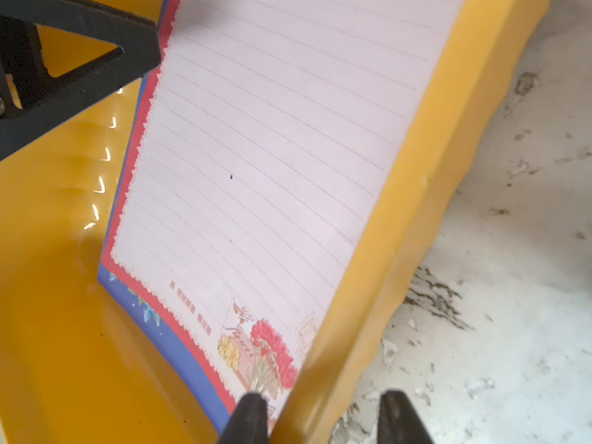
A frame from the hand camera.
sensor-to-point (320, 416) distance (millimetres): 94
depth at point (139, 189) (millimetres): 244
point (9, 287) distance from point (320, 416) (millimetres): 251
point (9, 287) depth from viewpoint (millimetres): 271
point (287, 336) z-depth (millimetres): 174
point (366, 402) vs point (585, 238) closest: point (585, 238)
